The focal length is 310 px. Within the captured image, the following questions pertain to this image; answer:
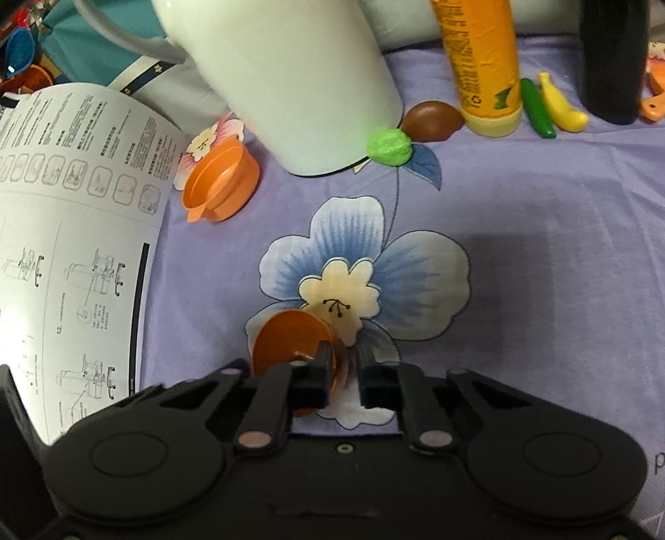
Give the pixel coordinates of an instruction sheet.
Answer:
[62,233]

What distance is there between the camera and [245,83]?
7.40 inches

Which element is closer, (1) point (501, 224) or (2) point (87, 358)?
(1) point (501, 224)

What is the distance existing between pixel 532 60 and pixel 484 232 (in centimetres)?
22.5

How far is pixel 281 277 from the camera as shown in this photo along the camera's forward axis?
0.250 metres

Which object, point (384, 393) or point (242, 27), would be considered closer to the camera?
point (384, 393)

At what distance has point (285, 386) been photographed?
0.080 meters

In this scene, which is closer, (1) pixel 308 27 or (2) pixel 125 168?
(1) pixel 308 27

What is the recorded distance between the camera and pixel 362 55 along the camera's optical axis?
0.643 feet

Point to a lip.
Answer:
[220,187]

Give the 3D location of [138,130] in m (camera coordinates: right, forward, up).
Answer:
(-0.309, 0.350, 0.216)

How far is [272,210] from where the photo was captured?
0.287 metres

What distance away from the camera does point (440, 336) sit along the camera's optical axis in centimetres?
18.1

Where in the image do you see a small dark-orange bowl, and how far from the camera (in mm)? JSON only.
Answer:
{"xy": [291, 341], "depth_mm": 182}

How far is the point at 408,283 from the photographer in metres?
0.203

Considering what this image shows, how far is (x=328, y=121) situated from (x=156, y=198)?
0.298 meters

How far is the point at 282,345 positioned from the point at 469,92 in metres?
0.219

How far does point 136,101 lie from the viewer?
1.130 ft

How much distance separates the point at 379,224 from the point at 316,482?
0.203 meters

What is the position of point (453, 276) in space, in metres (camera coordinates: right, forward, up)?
(0.071, 0.191, -0.001)

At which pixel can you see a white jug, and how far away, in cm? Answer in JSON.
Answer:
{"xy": [291, 79], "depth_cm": 18.8}
